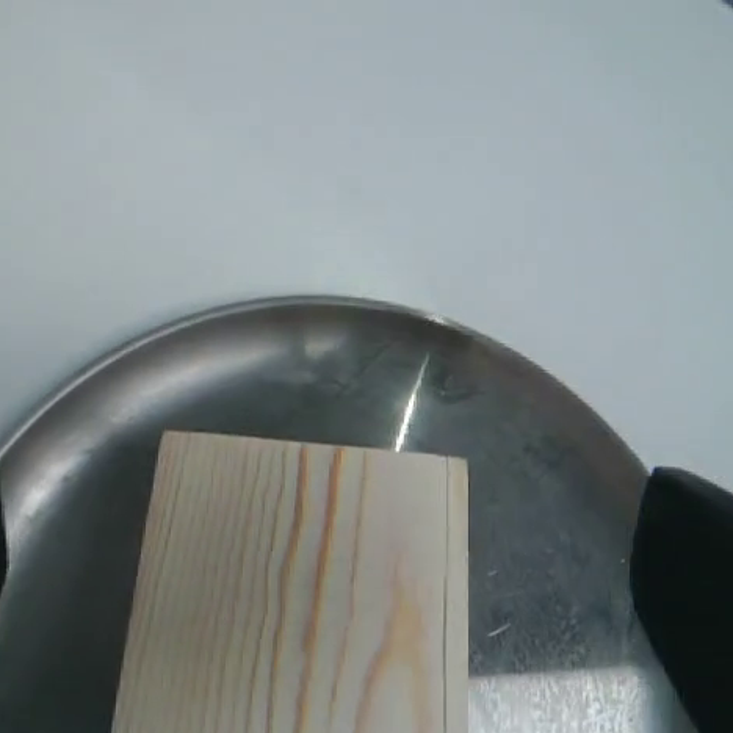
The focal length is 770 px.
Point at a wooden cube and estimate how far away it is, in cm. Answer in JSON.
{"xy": [306, 519], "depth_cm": 18.3}
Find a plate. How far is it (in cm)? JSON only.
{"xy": [281, 339], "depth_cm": 29.0}
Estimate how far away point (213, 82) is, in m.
0.34
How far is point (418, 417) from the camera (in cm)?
28.3
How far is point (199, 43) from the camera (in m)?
0.34
